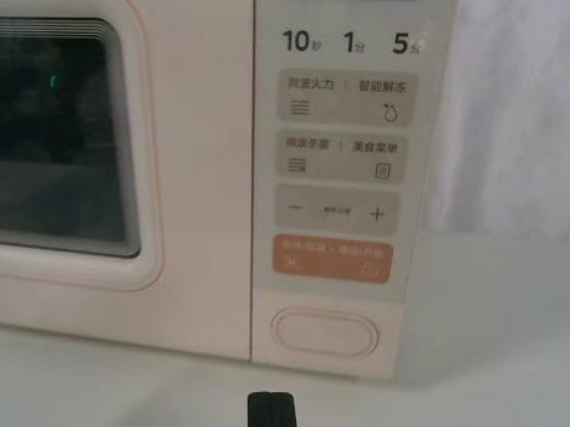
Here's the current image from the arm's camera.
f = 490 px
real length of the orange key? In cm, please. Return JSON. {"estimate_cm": 6}
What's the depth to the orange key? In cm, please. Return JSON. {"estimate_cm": 24}
